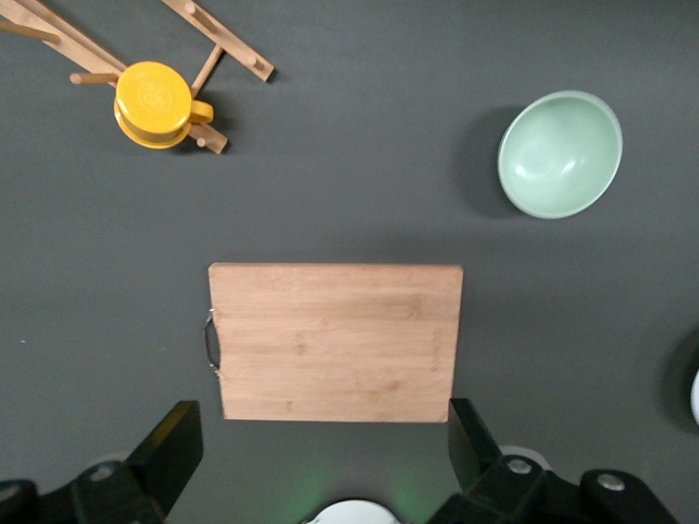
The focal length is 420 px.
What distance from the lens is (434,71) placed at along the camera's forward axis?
488mm

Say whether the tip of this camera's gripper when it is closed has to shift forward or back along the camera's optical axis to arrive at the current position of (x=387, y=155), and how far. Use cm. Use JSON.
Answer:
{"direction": "forward", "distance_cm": 35.3}

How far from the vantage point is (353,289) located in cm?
56.1

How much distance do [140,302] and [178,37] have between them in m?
0.339

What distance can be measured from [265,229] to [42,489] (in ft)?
1.899

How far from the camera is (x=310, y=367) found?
0.597m

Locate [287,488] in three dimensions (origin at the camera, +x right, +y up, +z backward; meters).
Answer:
(-0.105, -0.357, -0.677)

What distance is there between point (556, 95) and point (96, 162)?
1.787 ft

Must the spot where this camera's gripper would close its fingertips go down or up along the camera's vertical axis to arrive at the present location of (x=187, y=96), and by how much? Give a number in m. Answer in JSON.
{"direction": "up", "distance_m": 0.229}

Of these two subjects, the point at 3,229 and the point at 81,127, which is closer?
the point at 81,127

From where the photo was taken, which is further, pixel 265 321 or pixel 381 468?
pixel 381 468

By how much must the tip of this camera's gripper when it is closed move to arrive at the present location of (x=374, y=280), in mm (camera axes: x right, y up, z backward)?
(38, 45, -392)

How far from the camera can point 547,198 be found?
20.00 inches

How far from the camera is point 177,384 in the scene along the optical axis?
61.7 cm

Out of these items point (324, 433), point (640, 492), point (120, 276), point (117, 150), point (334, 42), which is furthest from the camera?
point (324, 433)

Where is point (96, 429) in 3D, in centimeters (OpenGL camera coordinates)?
(-39.3, -25.0, -64.3)

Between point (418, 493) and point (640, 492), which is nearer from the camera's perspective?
point (640, 492)

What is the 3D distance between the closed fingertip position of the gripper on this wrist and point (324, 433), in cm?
51.7

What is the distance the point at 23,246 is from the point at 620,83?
77.4cm

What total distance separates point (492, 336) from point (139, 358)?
1.651 feet

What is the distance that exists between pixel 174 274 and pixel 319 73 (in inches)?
12.51

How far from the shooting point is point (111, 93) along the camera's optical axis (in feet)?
1.627

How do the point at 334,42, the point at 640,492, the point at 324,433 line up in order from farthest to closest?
1. the point at 324,433
2. the point at 334,42
3. the point at 640,492

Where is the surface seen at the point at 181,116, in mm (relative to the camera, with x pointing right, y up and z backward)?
(-167, 147, -412)

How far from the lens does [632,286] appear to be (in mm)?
568

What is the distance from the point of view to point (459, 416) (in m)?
0.135

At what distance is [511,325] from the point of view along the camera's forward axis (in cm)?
58.7
